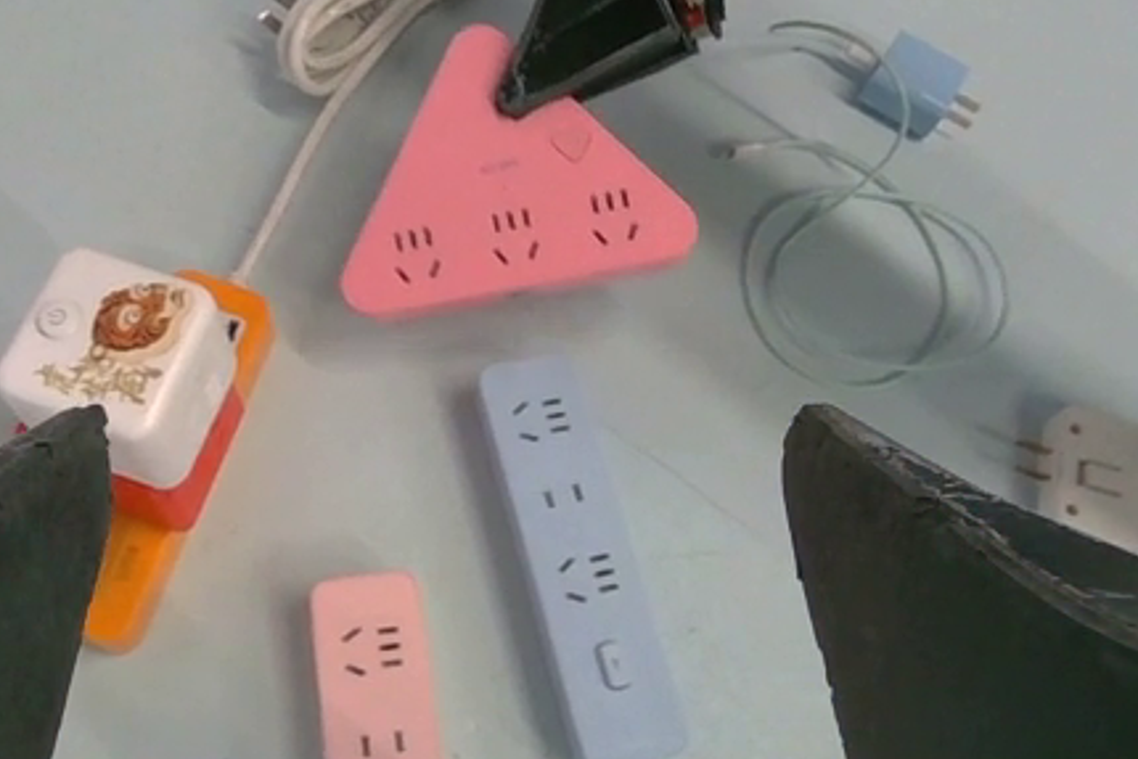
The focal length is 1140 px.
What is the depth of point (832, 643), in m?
0.130
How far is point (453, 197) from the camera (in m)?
0.484
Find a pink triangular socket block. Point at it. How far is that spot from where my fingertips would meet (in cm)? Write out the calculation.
Where the fingertips would meet: pixel (446, 433), depth ≈ 14.9 cm
Pink triangular socket block: pixel (522, 207), depth ≈ 48.3 cm
Ahead = object depth - fingertip depth = 48.3 - 14.9 = 33.4 cm
Right of the fingertips ≈ 2.9 cm
Down from the fingertips ≈ -5.3 cm
Distance = √(ahead² + right² + down²) = √(33.4² + 2.9² + (-5.3)²) = 33.9 cm
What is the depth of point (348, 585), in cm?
45.6
